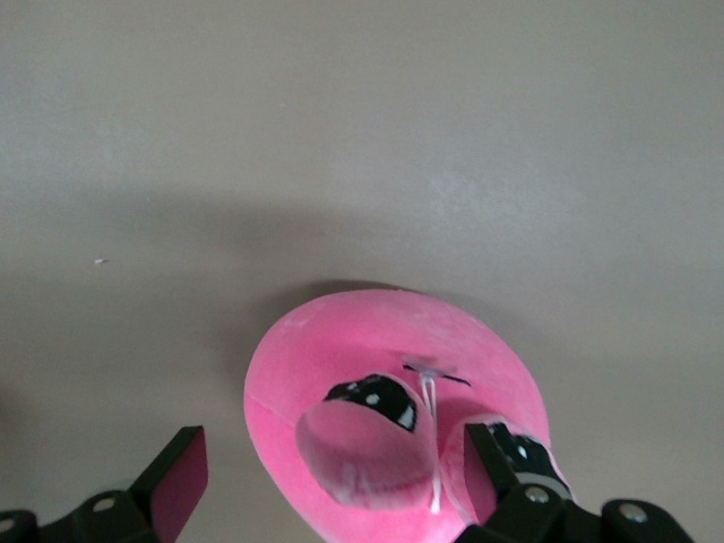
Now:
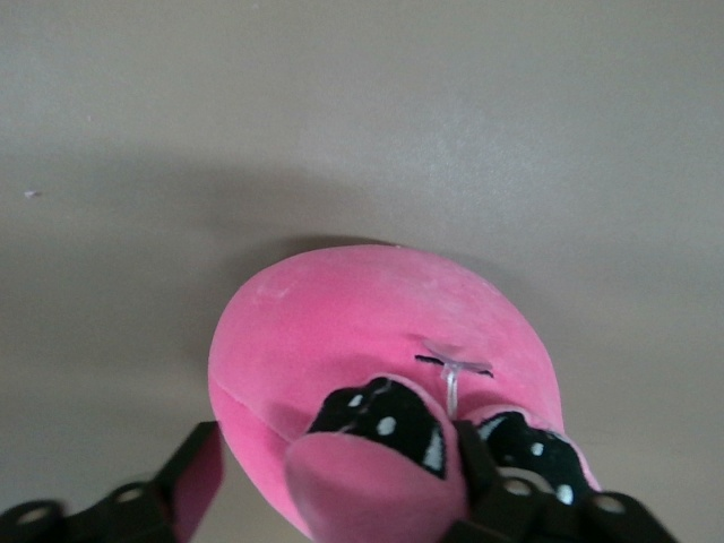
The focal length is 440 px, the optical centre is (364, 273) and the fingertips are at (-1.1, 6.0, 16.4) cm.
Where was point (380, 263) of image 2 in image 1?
[382, 299]
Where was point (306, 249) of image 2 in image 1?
[326, 293]
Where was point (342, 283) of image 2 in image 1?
[349, 313]
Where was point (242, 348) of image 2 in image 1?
[270, 364]
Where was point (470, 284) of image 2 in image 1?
[458, 318]
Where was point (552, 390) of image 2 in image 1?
[532, 405]
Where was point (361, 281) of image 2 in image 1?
[364, 311]
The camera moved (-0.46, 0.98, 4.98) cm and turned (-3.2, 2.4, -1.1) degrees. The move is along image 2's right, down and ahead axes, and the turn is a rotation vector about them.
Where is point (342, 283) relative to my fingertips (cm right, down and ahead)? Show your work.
Match in image 1: (349, 313)
Lens distortion: small, but the shift is too small to rely on once the turn is undone
Depth by eye ≈ 22.3 cm
Right of the camera = (x - centre x) × depth / focal length = (342 - 364) × 22.3 / 440 = -1.1 cm
Down from the camera = (y - centre y) × depth / focal length = (283 - 273) × 22.3 / 440 = 0.5 cm
From the fingertips = (right, down, depth) - fingertips = (-1.1, 0.5, 22.3) - (-1.1, 6.0, 16.4) = (0.0, -5.5, 5.9) cm
Between the fingers? no
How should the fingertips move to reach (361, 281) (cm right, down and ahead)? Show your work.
Match in image 1: (364, 311)
Lens distortion: small, but the shift is too small to rely on once the turn is undone
Depth by eye ≈ 22.6 cm
Right of the camera = (x - centre x) × depth / focal length = (361 - 364) × 22.6 / 440 = -0.2 cm
Down from the camera = (y - centre y) × depth / focal length = (281 - 273) × 22.6 / 440 = 0.4 cm
From the fingertips = (right, down, depth) - fingertips = (-0.2, 0.4, 22.6) - (-1.1, 6.0, 16.4) = (0.9, -5.6, 6.2) cm
Between the fingers? no
